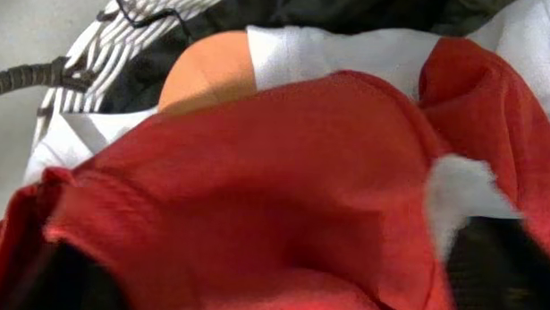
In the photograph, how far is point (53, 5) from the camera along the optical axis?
2.416ft

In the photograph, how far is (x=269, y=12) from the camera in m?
0.35

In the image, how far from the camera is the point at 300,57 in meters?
0.28

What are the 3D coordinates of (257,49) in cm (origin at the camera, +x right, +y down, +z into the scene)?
(-0.9, -5.2, 29.0)

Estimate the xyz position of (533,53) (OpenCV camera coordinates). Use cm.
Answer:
(9.4, -3.7, 21.9)

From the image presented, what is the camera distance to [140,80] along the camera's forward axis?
1.222ft

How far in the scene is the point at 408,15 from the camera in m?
0.31

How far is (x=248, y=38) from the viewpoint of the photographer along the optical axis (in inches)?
11.57

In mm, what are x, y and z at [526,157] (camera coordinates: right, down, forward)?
(69, 1, 163)

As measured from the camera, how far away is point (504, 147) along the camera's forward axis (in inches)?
6.33

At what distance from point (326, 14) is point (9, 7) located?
59.5 centimetres

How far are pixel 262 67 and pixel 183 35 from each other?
0.09m

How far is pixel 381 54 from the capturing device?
26.5cm

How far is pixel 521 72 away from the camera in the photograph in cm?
22.2
